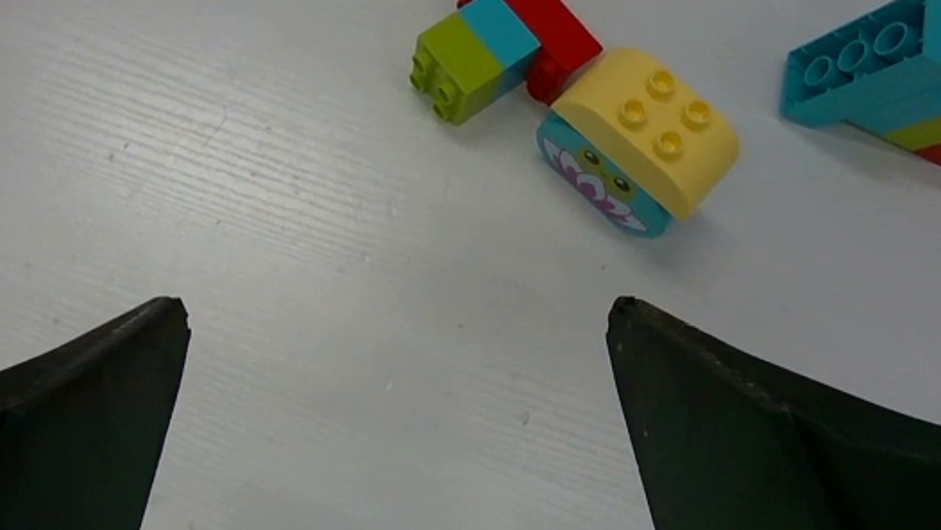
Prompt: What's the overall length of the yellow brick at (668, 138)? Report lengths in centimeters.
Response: 5.9

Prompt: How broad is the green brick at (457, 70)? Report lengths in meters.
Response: 0.038

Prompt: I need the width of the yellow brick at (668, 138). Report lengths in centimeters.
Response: 3.5

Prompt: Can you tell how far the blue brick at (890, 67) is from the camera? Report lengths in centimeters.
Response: 25.5

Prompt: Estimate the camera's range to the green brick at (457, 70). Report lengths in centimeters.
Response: 26.9

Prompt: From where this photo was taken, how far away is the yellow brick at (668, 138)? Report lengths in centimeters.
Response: 23.7

